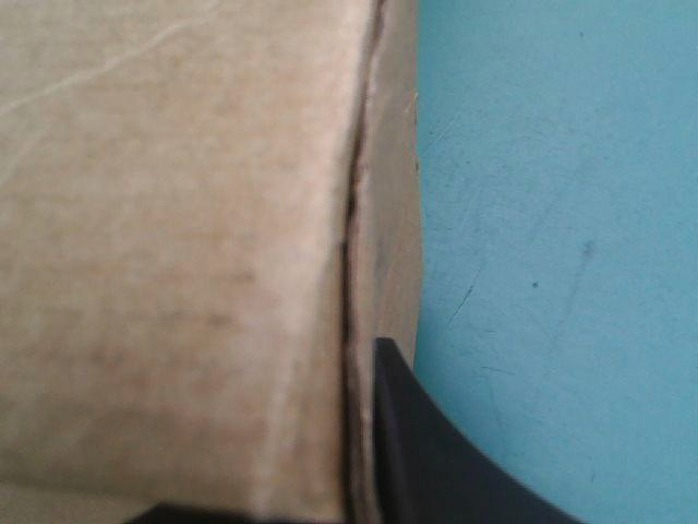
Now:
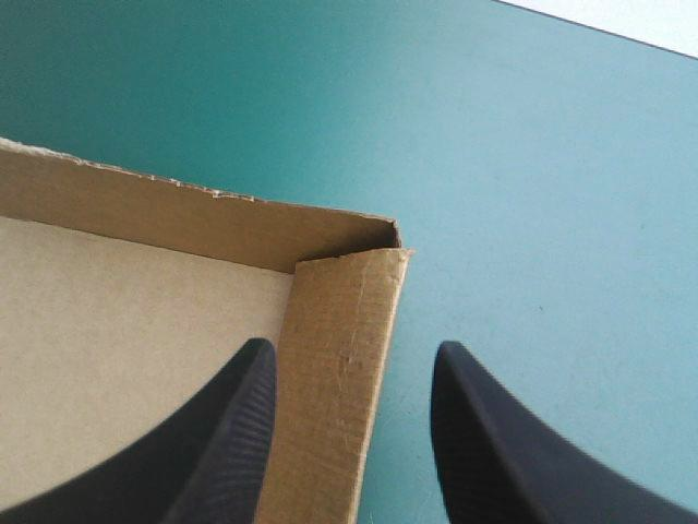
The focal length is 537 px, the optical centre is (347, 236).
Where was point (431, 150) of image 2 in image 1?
out of view
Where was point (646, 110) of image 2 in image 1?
out of view
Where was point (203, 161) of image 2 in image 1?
out of view
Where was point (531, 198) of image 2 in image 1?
out of view
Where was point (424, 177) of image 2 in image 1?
out of view
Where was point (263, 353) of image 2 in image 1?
on the gripper
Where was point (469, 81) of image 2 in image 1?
out of view
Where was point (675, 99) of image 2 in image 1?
out of view
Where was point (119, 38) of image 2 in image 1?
out of view
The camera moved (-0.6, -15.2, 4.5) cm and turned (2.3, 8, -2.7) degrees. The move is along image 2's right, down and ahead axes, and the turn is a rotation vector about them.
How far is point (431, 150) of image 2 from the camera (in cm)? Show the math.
Same point in image 1: out of view, so can't triangulate
Estimated depth ≈ 36.3 cm
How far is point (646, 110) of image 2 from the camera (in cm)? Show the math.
Same point in image 1: out of view, so can't triangulate
Estimated depth ≈ 37.0 cm
